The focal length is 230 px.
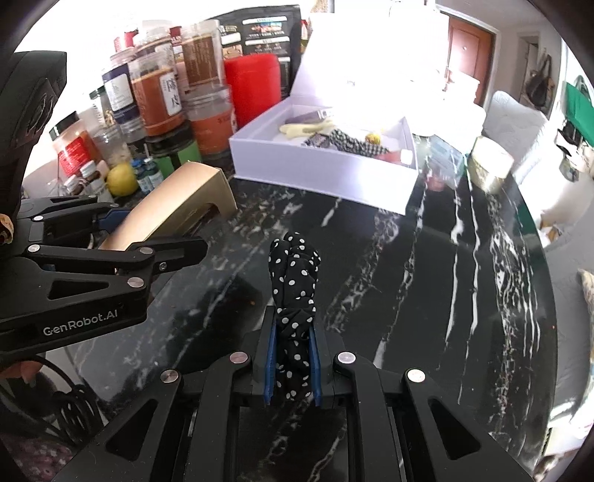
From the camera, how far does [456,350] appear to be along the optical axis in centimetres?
14.5

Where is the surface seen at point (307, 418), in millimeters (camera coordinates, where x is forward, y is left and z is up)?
(127, -10, -114)

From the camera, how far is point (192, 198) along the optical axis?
0.394 ft

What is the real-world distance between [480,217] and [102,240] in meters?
0.53

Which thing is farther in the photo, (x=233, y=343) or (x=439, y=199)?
(x=439, y=199)

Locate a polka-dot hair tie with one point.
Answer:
(293, 282)

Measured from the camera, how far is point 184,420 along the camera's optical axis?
57mm

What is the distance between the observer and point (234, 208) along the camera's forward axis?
0.15 m

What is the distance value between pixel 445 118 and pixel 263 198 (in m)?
0.46

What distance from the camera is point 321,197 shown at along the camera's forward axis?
0.851ft

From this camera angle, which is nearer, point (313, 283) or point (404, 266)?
point (313, 283)

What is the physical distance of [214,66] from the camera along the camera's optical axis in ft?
0.75

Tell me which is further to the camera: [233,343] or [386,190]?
[386,190]

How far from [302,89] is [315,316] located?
428 mm

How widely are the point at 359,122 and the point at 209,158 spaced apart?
27.6 centimetres

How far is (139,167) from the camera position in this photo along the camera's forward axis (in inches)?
9.03

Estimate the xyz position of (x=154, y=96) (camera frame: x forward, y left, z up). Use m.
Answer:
(0.194, 0.171, 0.194)

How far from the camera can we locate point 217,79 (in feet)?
0.81
